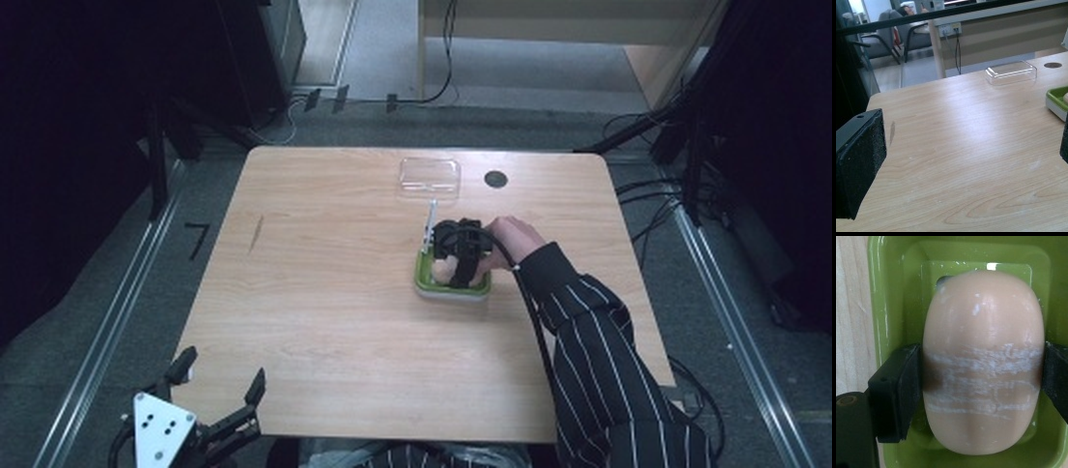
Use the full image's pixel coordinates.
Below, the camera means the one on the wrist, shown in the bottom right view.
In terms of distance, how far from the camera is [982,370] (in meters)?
0.076

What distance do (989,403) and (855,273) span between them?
3.80 inches

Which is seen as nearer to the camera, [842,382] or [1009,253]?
[1009,253]

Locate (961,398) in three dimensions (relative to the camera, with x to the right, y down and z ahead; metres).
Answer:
(0.004, 0.018, 0.080)

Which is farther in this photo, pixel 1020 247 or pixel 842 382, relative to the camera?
pixel 842 382

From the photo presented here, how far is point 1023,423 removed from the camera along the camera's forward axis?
85mm

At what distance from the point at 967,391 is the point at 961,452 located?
3.0 centimetres

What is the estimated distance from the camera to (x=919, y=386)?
0.085 metres

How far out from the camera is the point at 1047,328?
0.105 m

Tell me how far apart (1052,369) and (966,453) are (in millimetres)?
51

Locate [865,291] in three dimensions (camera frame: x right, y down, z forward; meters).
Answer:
(-0.046, -0.033, 0.118)

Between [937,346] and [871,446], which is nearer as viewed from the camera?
[871,446]

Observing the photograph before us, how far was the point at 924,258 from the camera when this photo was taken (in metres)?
0.111

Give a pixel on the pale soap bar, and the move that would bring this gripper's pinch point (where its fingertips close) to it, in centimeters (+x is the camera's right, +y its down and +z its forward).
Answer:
(983, 362), offset (-0.8, -0.3, -3.6)

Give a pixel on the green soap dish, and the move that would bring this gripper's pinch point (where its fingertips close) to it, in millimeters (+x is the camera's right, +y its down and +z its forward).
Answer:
[879, 298], offset (-48, -28, -25)

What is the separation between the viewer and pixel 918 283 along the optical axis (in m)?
0.111

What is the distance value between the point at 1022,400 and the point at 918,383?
0.137 feet

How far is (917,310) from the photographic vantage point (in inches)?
4.21

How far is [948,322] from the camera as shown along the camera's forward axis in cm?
7.4
